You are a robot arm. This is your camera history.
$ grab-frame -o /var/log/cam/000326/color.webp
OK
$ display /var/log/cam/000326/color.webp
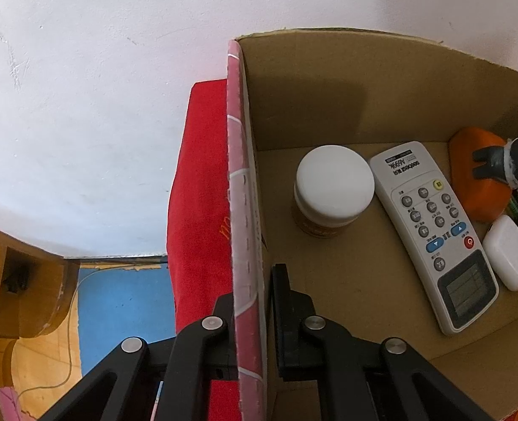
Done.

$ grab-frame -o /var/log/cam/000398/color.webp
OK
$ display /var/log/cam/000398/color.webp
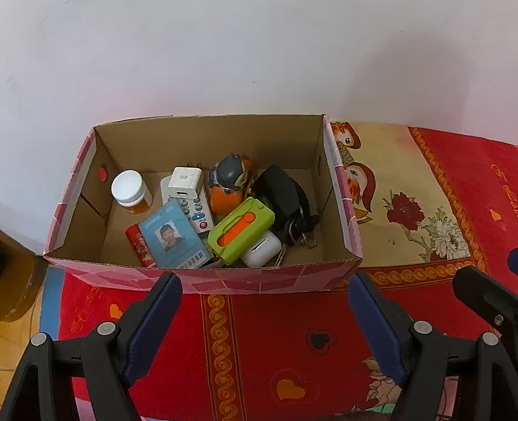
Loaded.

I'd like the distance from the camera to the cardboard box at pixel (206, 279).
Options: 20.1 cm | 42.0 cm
20.1 cm
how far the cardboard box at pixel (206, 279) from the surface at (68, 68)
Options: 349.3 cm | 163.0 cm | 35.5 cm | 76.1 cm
35.5 cm
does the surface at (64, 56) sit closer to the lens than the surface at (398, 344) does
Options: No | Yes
No
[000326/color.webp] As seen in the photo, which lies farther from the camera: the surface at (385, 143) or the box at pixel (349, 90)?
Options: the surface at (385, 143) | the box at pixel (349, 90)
the surface at (385, 143)
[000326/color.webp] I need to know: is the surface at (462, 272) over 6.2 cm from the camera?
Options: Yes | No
Yes
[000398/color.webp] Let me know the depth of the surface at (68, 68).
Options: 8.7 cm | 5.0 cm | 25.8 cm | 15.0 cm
25.8 cm
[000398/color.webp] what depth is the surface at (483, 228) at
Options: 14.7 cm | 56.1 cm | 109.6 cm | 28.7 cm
28.7 cm
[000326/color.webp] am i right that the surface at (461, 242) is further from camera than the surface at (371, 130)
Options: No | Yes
No
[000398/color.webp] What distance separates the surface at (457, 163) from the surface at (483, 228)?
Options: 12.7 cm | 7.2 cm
12.7 cm
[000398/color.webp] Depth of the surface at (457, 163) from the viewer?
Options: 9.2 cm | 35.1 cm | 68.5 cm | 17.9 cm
35.1 cm
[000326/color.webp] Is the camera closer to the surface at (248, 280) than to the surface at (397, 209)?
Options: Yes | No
Yes
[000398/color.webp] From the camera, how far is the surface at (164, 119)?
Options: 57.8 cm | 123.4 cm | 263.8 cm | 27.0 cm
27.0 cm
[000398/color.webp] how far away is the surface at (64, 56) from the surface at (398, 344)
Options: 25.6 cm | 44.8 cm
44.8 cm
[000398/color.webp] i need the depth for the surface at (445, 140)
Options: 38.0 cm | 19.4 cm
38.0 cm
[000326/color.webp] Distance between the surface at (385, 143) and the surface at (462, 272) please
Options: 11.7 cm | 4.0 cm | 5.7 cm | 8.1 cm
11.7 cm
